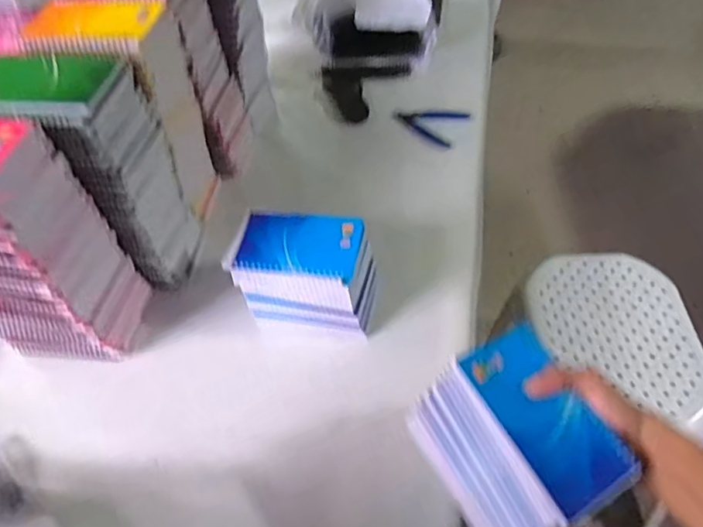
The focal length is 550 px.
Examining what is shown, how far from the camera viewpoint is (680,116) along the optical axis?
64.68 inches

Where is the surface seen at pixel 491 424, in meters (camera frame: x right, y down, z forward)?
(0.104, 0.117, 0.417)

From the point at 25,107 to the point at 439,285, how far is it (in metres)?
0.45

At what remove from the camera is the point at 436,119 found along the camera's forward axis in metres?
0.82

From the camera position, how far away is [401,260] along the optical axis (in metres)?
0.67

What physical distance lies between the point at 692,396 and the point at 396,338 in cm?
47.4

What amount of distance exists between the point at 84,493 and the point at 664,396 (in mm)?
731

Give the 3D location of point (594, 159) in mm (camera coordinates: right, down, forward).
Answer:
(780, -334, 1693)

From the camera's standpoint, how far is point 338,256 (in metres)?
0.58

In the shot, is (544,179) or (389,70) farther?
(544,179)

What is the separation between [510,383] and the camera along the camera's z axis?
0.43 m

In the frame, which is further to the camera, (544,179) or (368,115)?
(544,179)

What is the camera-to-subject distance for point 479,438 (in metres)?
0.43

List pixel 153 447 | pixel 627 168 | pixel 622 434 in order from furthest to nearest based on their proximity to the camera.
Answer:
pixel 627 168
pixel 153 447
pixel 622 434

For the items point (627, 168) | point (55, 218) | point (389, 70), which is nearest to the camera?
point (55, 218)

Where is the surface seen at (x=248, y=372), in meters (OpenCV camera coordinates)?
(-0.109, 0.115, 0.627)

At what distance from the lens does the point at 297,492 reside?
1.782 feet

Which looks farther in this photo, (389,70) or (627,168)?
(627,168)

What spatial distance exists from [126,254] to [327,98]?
417 mm

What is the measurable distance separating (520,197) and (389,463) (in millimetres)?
1378

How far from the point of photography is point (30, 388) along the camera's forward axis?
626 mm

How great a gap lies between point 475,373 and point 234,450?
27.6 centimetres

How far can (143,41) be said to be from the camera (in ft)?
1.78
